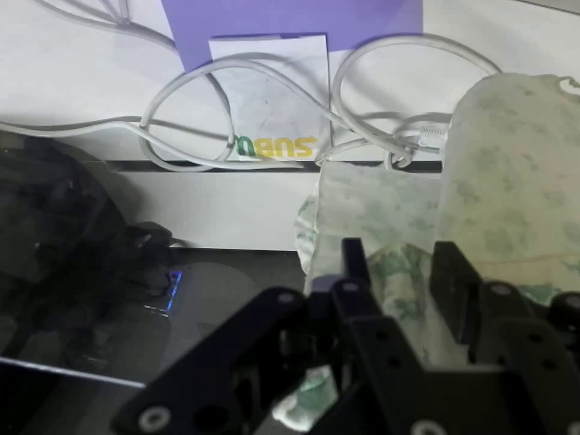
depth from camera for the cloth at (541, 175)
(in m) 0.194
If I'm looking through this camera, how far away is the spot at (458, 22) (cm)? 42.3
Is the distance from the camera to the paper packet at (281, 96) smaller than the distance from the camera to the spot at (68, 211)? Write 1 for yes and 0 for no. 1
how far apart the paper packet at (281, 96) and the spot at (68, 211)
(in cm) 33.8
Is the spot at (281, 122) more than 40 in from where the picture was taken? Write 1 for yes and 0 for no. 0
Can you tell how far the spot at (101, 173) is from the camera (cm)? 64.8
